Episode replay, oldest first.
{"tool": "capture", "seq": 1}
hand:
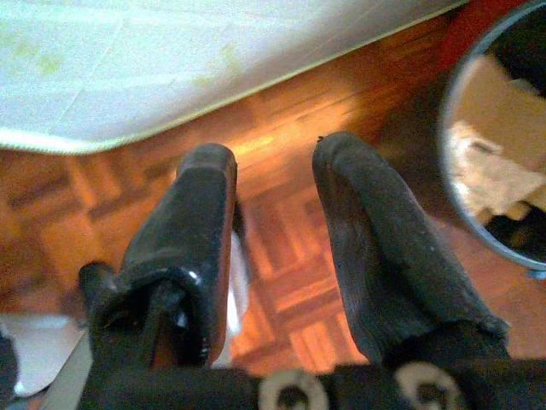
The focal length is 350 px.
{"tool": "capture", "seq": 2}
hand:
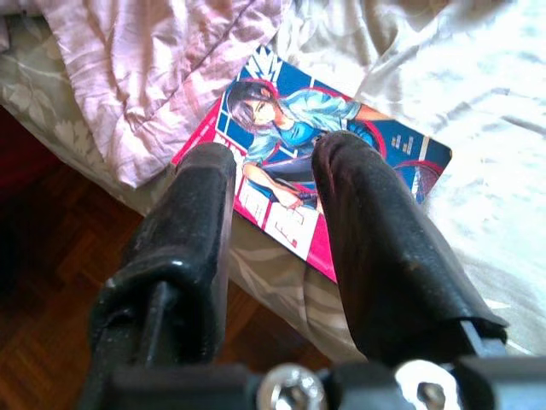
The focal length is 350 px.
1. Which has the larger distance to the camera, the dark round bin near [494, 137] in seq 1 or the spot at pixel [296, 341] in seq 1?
The spot at pixel [296, 341] in seq 1
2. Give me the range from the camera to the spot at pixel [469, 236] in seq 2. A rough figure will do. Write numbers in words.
Twenty-nine centimetres
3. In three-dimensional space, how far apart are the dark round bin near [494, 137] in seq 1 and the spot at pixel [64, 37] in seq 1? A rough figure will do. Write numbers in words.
Fifty-three centimetres
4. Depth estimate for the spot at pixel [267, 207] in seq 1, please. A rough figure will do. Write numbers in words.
Sixty-seven centimetres
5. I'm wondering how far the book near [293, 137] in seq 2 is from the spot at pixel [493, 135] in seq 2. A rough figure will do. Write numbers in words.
Nineteen centimetres
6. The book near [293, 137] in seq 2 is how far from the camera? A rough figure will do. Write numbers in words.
Thirty-two centimetres
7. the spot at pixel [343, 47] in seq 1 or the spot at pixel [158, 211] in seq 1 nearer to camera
The spot at pixel [158, 211] in seq 1
